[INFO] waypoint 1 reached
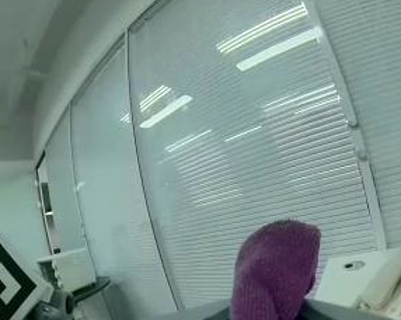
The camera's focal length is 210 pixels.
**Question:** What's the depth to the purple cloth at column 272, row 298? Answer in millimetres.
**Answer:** 69 millimeters

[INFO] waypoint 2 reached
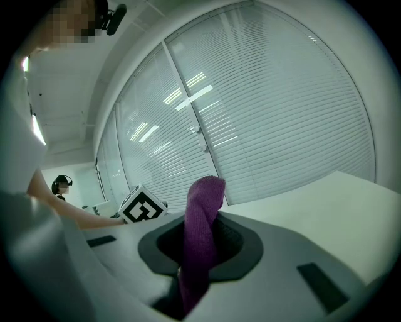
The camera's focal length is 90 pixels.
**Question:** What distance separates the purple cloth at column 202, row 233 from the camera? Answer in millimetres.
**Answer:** 66 millimeters

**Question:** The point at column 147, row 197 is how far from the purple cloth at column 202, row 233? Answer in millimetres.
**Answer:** 126 millimeters

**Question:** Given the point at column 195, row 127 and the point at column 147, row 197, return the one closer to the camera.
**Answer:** the point at column 147, row 197

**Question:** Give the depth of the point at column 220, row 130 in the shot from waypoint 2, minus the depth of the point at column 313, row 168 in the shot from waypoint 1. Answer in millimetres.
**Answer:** -191 millimeters

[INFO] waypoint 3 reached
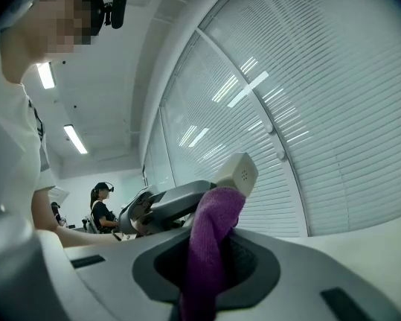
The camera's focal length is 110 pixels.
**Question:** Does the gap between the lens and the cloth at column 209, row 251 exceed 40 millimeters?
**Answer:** yep

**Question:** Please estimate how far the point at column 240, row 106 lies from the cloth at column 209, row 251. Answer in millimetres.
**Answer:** 586 millimeters

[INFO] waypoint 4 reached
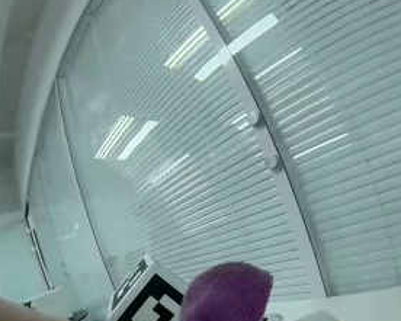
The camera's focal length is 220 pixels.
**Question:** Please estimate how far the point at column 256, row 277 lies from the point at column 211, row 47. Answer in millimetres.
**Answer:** 654 millimeters

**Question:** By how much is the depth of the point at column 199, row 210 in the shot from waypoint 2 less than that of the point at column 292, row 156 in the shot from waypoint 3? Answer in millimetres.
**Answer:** 265 millimeters

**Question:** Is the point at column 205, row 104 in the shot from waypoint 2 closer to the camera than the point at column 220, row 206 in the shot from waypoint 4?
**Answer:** yep

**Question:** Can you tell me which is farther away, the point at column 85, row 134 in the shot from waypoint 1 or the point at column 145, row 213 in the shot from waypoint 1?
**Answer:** the point at column 85, row 134 in the shot from waypoint 1

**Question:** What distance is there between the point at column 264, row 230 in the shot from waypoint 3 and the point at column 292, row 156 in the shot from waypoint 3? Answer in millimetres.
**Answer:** 363 millimeters

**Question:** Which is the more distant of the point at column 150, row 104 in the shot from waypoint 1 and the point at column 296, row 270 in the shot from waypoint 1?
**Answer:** the point at column 150, row 104 in the shot from waypoint 1

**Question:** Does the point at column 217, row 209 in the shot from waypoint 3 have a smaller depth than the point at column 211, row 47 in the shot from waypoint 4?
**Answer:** yep

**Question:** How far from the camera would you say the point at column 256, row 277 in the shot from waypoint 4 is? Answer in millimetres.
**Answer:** 87 millimeters

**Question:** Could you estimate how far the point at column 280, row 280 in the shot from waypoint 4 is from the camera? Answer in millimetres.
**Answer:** 470 millimeters

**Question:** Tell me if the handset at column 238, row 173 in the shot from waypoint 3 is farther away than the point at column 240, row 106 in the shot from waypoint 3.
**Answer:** nope

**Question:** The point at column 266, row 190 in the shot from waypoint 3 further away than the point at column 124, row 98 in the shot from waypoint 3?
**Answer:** nope

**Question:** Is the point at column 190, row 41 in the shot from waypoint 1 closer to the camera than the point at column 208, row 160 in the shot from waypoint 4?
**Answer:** nope

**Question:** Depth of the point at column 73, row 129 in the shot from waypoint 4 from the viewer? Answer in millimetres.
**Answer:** 1288 millimeters

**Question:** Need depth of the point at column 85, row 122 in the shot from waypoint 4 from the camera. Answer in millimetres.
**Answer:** 1170 millimeters

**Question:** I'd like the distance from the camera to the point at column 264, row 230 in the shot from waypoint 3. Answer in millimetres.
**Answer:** 429 millimeters

